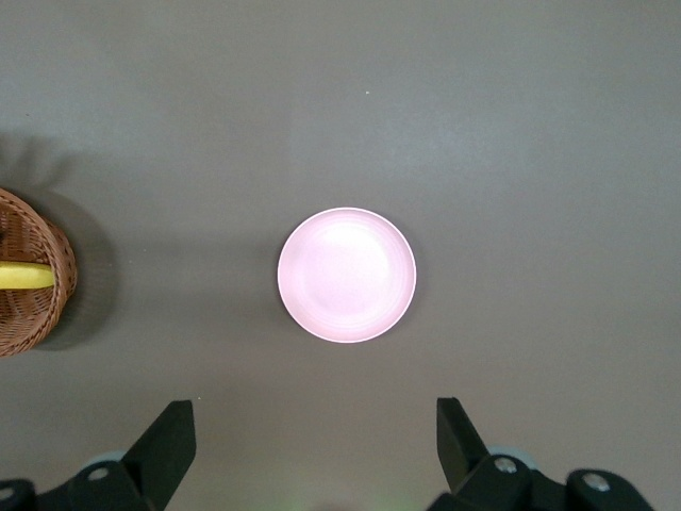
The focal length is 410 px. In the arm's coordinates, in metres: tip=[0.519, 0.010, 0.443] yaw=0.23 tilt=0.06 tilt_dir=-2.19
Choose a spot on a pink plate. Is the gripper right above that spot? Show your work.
Pink plate: at (346, 276)
Spot straight below the gripper: (346, 252)
Error right in the image ≈ 0.000 m
Error up in the image ≈ -0.036 m
Image right, in the arm's axes = (cos(yaw), sin(yaw)) = (cos(0.23), sin(0.23)) = (0.974, 0.228)
Image up, in the arm's axes = (-sin(yaw), cos(yaw)) = (-0.228, 0.974)
Move = error right * image right + error up * image up = 0.000 * (0.974, 0.228) + (-0.036) * (-0.228, 0.974) = (0.008, -0.035) m
New position = tip + move = (0.519, 0.010) + (0.008, -0.035) = (0.527, -0.025) m
Distance to move = sqrt(0.008^2 + (-0.035)^2) = 0.036 m
Lined up (within 0.02 m)? 0.036 >= 0.02, so no
